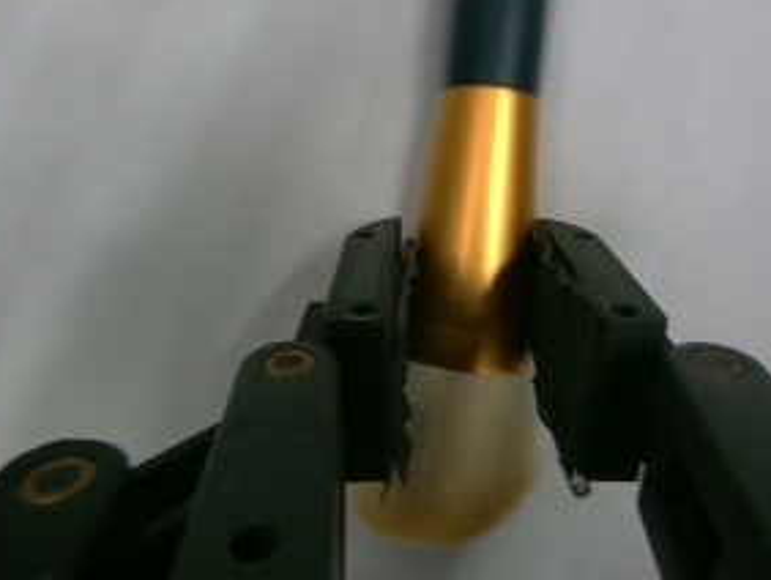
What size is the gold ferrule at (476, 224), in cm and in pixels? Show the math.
Actual size ≈ 4.3 cm
Opposite edges: (464, 369), (488, 86)
Apparent size = √((488 - 464)² + (369 - 86)²) = 284 px
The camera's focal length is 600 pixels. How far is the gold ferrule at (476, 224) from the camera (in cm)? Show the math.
Distance = focal length × actual size / apparent size = 600 × 4.3 / 284 = 9.1 cm
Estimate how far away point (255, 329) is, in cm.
11.5
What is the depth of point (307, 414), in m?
0.062
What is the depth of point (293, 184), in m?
0.112
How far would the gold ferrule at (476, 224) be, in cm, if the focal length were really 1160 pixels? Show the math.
Distance = focal length × actual size / apparent size = 1160 × 4.3 / 284 = 17.6 cm
